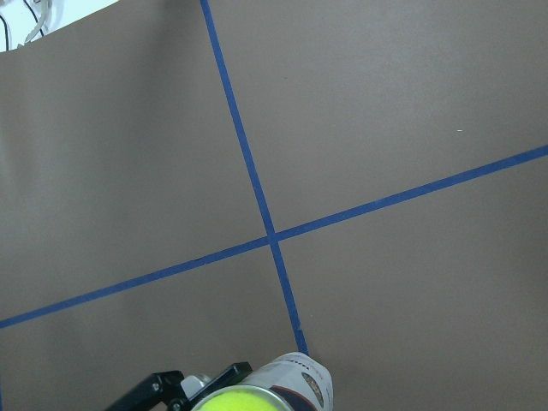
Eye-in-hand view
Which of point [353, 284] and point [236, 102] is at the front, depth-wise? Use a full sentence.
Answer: Of point [353, 284] and point [236, 102], the lower depth value goes to point [353, 284].
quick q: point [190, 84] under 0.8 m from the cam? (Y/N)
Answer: Y
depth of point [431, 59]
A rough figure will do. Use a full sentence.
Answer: From the viewpoint of this photo, point [431, 59] is 0.45 m away.
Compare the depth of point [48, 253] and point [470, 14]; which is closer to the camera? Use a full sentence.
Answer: Out of point [48, 253] and point [470, 14], closest to the camera is point [470, 14].
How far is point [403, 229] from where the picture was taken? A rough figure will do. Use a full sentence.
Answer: From where the picture was taken, point [403, 229] is about 0.43 m away.
